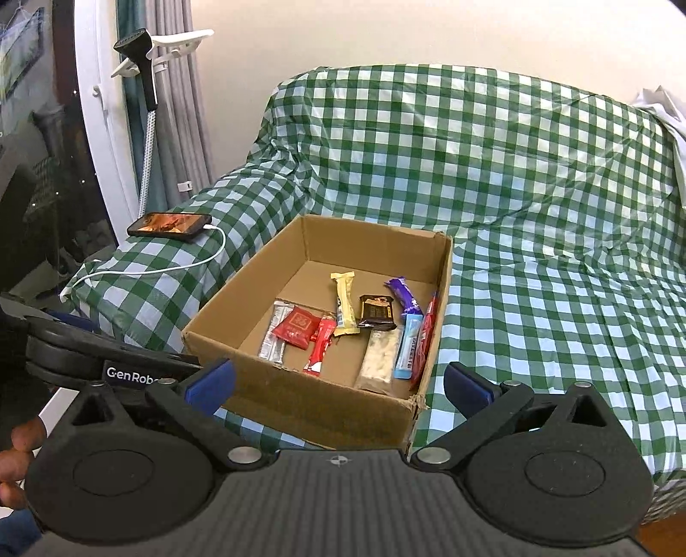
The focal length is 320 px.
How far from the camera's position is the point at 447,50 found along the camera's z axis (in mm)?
698

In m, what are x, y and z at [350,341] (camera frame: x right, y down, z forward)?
(0.015, 0.080, 0.469)

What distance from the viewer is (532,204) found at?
686mm

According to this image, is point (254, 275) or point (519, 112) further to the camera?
point (519, 112)

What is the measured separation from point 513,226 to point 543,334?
0.35 metres

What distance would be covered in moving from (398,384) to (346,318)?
135mm

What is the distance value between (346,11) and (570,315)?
1003 mm

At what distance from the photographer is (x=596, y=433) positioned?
5.1 centimetres

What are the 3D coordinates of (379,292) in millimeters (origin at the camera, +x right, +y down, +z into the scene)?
(69, 10, 559)

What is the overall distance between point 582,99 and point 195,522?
3.254 ft

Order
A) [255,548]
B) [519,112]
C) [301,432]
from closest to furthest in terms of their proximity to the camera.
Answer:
[255,548] < [301,432] < [519,112]

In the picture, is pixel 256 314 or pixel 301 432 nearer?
pixel 301 432

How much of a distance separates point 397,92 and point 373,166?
0.21 m

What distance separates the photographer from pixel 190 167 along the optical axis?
3.329 feet

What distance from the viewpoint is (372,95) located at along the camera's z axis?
71.8cm

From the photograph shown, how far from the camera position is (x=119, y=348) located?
121 mm

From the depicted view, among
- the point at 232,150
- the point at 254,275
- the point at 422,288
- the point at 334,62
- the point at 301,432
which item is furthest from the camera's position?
the point at 232,150

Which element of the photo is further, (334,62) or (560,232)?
(334,62)

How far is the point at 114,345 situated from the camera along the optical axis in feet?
0.40

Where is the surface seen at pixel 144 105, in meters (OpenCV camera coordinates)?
(-0.596, -0.554, 0.729)

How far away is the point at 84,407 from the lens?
65mm

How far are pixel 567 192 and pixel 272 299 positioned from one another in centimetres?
75.2

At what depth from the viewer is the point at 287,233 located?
0.56m
